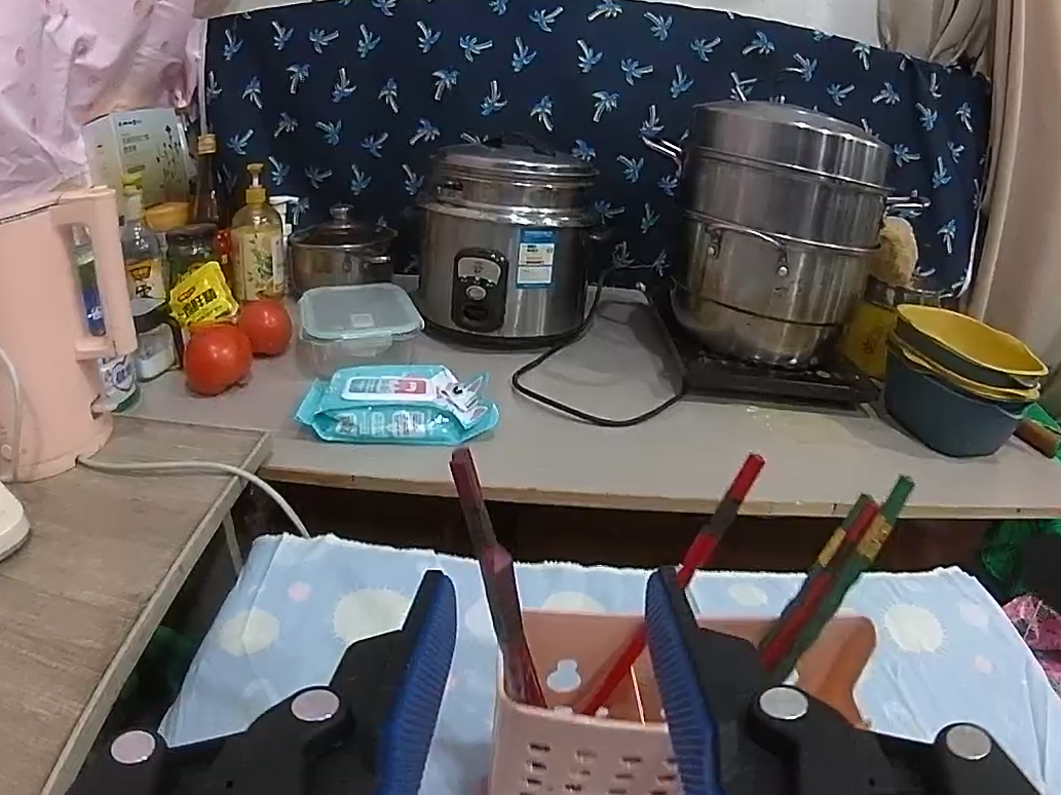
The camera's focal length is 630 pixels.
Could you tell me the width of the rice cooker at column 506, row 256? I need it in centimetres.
I'd put it at 22.6 cm.

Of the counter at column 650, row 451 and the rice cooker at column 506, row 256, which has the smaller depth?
The counter.

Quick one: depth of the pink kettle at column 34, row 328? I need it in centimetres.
Depth: 40.3 cm.

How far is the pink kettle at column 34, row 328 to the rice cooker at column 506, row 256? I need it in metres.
Straight line: 0.554 m.

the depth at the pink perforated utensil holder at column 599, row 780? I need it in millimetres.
The camera is 239 mm from the pink perforated utensil holder at column 599, row 780.

